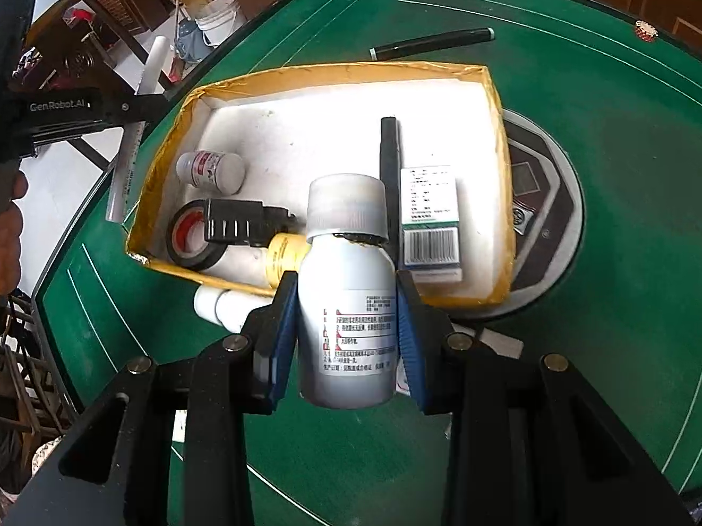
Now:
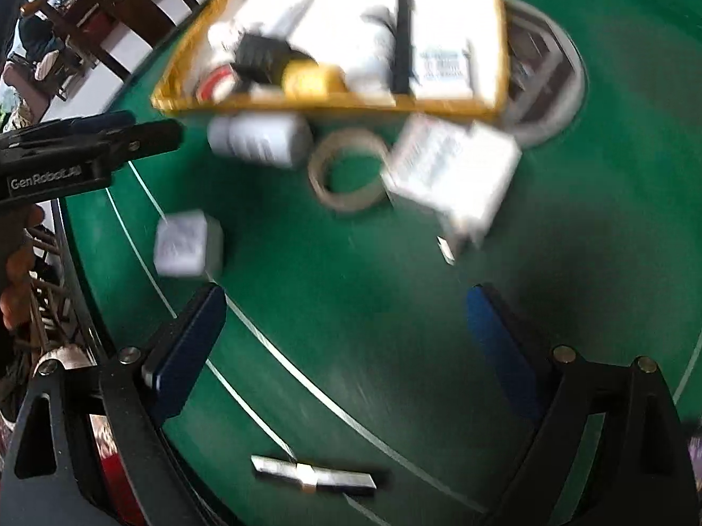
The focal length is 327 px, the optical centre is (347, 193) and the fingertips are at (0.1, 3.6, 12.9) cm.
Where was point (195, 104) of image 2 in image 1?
[171, 267]
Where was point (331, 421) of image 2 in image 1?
out of view
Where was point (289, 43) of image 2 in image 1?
[262, 203]
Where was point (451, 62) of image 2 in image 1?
[444, 237]
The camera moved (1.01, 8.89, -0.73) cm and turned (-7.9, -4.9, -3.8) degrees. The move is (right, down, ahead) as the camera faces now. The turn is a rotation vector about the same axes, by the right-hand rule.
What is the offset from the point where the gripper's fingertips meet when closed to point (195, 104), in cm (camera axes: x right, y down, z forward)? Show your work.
Match in image 1: (171, 267)
Lens distortion: too large to triangulate
Estimated depth ≈ 23.0 cm
Right of the camera ≈ -12.0 cm
Down from the camera ≈ -7.0 cm
Offset = (right, down, depth) - fingertips = (-12.0, -7.0, 23.0) - (0.1, 3.6, 12.9) = (-12.1, -10.6, 10.1) cm
If I closed now, would that point be between the fingertips? no
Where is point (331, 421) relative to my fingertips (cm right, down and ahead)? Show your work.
Match in image 1: out of view, so can't triangulate
Estimated depth ≈ 15.5 cm
Right of the camera ≈ -1.0 cm
Down from the camera ≈ 13.2 cm
Offset = (right, down, depth) - fingertips = (-1.0, 13.2, 15.5) - (0.1, 3.6, 12.9) = (-1.1, 9.6, 2.6) cm
If I closed now, would that point be between the fingertips? no
